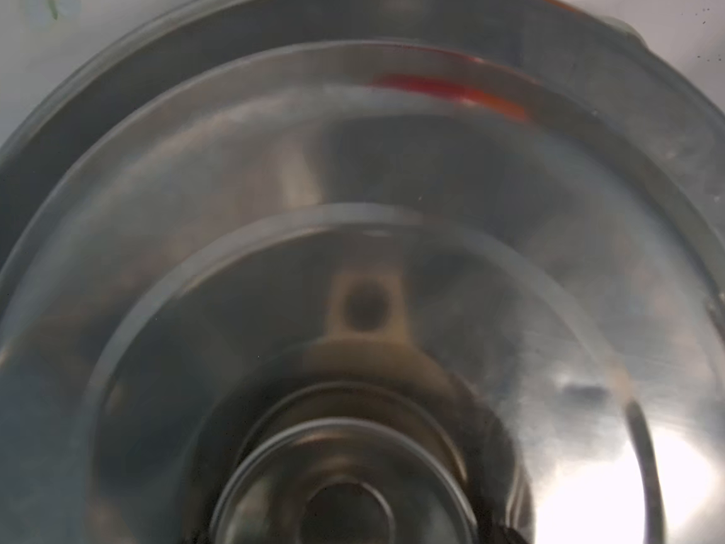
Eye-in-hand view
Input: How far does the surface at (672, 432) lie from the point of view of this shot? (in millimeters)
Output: About 96 millimeters from the camera.
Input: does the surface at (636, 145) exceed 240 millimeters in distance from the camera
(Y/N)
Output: N
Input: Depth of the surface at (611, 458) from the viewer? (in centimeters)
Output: Around 9.4 centimeters.
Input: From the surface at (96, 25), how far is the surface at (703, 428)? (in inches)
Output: Straight line: 14.8 inches.
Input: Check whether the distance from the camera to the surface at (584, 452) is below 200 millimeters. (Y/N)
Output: Y
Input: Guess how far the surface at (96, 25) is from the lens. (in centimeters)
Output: 29.1 centimeters.
